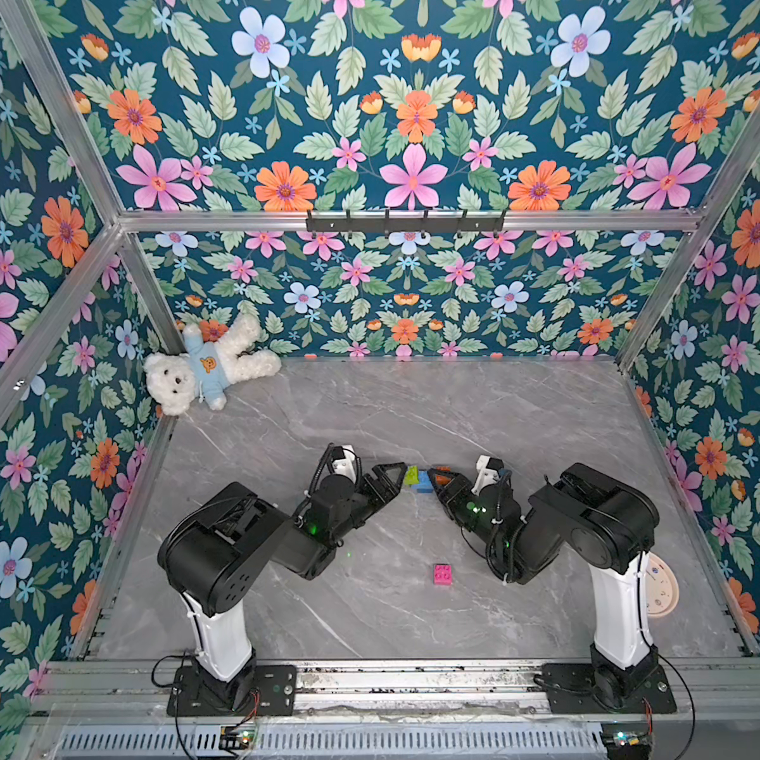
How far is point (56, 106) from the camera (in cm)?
77.7
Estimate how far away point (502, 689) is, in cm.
76.3
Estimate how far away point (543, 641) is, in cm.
80.4
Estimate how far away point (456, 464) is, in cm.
103.5
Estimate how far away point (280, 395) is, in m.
1.156
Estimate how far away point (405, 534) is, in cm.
92.9
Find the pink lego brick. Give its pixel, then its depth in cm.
(444, 574), 85.7 cm
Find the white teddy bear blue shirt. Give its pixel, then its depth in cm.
(202, 371), 109.9 cm
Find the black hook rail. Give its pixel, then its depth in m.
(427, 224), 0.929 m
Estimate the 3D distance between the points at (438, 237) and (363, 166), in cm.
21.7
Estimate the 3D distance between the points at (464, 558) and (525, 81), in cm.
84.9
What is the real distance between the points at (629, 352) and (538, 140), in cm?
62.6
